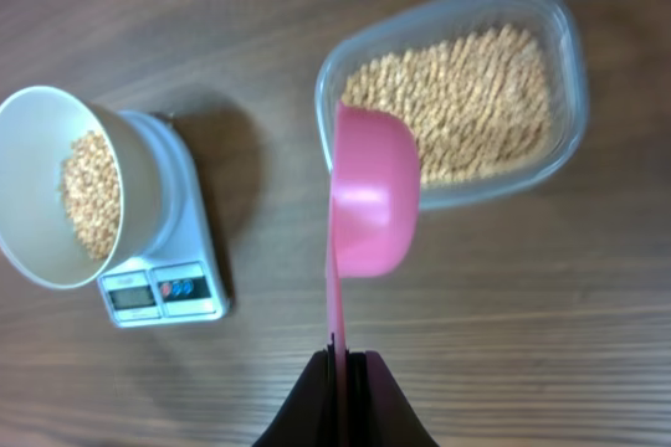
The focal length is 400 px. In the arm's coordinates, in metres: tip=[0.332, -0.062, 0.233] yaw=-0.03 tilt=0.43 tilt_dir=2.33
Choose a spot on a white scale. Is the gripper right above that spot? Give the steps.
White scale: pixel (162, 289)
Where the gripper would land: (444, 230)
Error right in the image ~ -0.279 m
Error up in the image ~ -0.075 m
Image right, in the arm's axes = (cos(yaw), sin(yaw)) = (cos(-0.03), sin(-0.03)) = (1.000, -0.030)
Image up, in the arm's axes = (-sin(yaw), cos(yaw)) = (0.030, 1.000)
Move = error right * image right + error up * image up = -0.279 * (1.000, -0.030) + (-0.075) * (0.030, 1.000) = (-0.281, -0.067) m
Target = tip + move = (0.332, -0.062) + (-0.281, -0.067) = (0.051, -0.129) m
Length of the move = sqrt((-0.281)**2 + (-0.067)**2) = 0.289 m
Lined up (within 0.02 m)? 0.289 >= 0.02, so no
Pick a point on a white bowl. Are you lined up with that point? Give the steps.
White bowl: pixel (44, 118)
Where the gripper would land: (444, 230)
Error right in the image ~ -0.343 m
Error up in the image ~ 0.092 m
Image right, in the arm's axes = (cos(yaw), sin(yaw)) = (cos(-0.03), sin(-0.03)) = (1.000, -0.030)
Image up, in the arm's axes = (-sin(yaw), cos(yaw)) = (0.030, 1.000)
Move = error right * image right + error up * image up = -0.343 * (1.000, -0.030) + 0.092 * (0.030, 1.000) = (-0.340, 0.102) m
Target = tip + move = (0.332, -0.062) + (-0.340, 0.102) = (-0.008, 0.040) m
Length of the move = sqrt((-0.340)**2 + 0.102**2) = 0.355 m
Lined up (within 0.02 m)? 0.355 >= 0.02, so no
